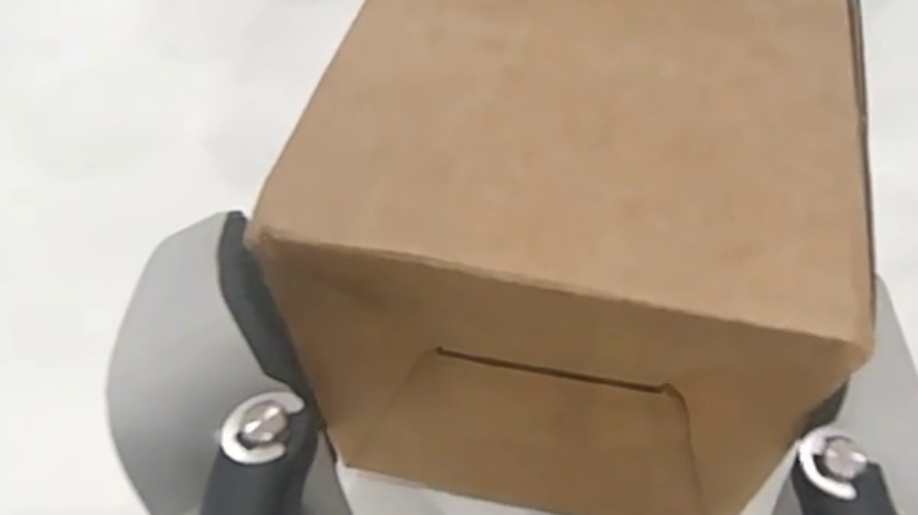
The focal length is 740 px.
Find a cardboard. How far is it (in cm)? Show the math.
Position in the image: (561, 239)
Edges: (270, 177), (873, 281)
Size in the image = sqrt((873 - 270)**2 + (281 - 177)**2) = 612 px
Actual size ~ 8.0 cm
Depth = focal length * actual size / size in the image = 740 * 8.0 / 612 = 9.7 cm
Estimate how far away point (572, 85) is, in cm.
10.8
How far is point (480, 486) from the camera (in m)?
0.135
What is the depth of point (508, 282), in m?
0.088
